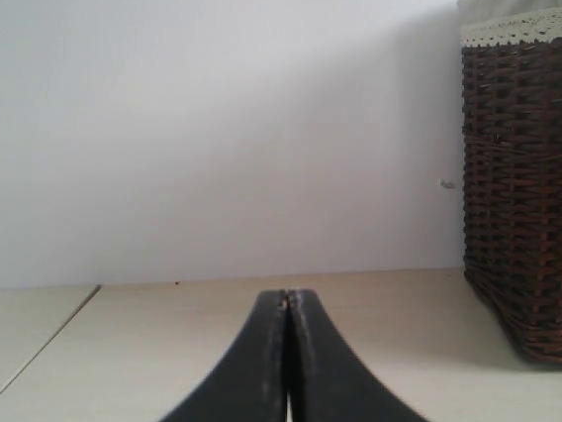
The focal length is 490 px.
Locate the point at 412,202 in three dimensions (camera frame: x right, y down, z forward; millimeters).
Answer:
(174, -11, 648)

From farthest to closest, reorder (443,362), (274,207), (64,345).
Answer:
1. (274,207)
2. (64,345)
3. (443,362)

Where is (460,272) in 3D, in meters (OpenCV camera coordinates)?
(0.239, 0.082, 0.655)

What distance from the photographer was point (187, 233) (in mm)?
676

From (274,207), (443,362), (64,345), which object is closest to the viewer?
(443,362)

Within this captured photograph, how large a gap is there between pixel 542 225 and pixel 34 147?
0.603 m

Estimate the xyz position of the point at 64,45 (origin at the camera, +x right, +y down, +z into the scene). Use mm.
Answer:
(-267, -205, 603)

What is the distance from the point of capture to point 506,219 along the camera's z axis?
0.488 meters

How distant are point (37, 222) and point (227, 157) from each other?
0.927 ft

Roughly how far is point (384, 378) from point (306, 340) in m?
0.406

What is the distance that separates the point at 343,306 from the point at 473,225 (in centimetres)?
18.4

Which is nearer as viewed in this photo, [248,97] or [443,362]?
[443,362]

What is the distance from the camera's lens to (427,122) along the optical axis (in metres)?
0.613

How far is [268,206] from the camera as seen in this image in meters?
0.658

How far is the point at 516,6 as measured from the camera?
1.324 ft

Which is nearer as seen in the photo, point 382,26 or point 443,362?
point 443,362

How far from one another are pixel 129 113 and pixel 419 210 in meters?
0.400

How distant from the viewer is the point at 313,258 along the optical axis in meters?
0.680

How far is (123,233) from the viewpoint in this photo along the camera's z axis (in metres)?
0.680

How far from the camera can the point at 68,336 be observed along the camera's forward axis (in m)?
0.582

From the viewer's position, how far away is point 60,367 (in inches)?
20.58

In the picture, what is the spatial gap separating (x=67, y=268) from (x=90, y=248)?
0.048m
